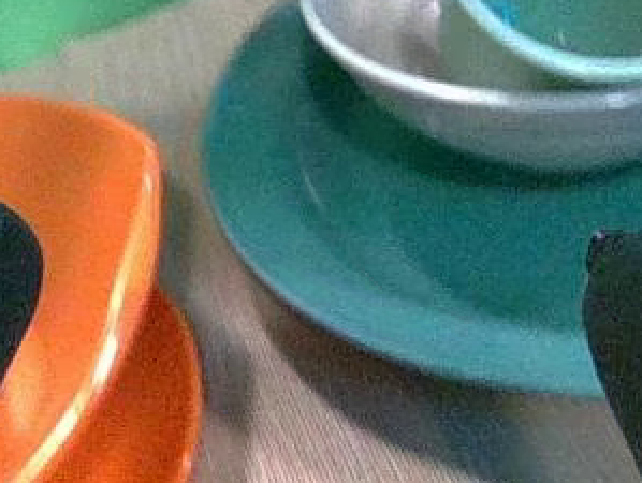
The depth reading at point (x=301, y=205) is 0.271 metres.
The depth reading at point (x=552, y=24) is 0.253 metres.
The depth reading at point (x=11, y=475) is 0.188 metres.
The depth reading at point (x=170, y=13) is 0.401 metres.
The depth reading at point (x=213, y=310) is 0.272 metres.
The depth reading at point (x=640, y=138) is 0.220 metres.
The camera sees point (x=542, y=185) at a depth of 0.277 metres.
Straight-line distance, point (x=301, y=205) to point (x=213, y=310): 0.043 metres.
